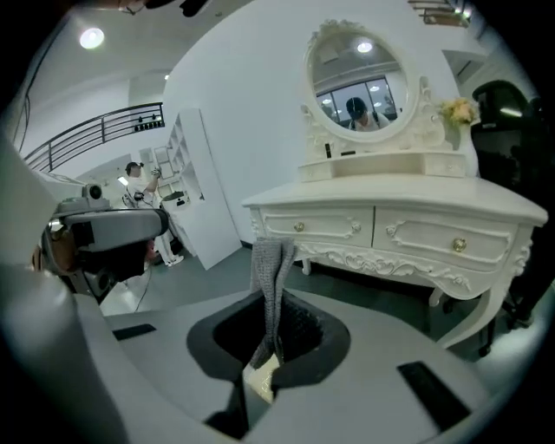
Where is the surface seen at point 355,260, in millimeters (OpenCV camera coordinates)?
(225, 101, 330)

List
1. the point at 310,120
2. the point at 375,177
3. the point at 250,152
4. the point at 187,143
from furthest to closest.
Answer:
the point at 187,143 > the point at 250,152 > the point at 310,120 > the point at 375,177

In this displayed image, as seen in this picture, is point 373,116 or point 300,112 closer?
point 373,116

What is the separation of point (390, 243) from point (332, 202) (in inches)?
6.81

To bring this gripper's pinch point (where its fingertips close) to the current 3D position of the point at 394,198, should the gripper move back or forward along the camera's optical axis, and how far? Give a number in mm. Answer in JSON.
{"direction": "forward", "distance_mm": 95}

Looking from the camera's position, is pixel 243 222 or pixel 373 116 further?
pixel 243 222

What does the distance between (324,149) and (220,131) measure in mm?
1045

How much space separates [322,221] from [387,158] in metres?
0.39

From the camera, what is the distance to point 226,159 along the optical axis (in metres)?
1.18

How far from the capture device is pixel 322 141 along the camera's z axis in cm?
58.4

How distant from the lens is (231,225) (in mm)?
1642

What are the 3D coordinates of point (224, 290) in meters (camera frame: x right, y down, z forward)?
(-0.485, 0.627, 1.122)

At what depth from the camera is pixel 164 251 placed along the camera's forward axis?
1712 millimetres

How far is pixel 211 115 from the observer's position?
105.2 cm

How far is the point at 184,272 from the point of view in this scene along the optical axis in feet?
4.94

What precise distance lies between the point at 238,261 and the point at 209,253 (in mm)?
374

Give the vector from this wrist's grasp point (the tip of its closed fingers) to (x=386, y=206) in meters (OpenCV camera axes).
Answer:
(0.241, -0.090, 0.123)

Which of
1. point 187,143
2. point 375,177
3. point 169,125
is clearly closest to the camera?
point 375,177

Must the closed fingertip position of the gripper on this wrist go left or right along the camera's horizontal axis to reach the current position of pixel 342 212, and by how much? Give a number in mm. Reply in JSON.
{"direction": "right", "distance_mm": 171}

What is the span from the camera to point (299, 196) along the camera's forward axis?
1.171ft

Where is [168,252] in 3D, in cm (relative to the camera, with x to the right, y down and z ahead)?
(-171.9, 45.5, 175.7)

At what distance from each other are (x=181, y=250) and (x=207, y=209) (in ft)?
4.64

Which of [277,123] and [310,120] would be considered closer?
[310,120]

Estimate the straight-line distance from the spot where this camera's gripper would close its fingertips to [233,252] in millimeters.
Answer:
1695

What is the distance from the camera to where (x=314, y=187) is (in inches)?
16.94

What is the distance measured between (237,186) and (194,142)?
752 mm

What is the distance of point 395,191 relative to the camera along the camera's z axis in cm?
21.5
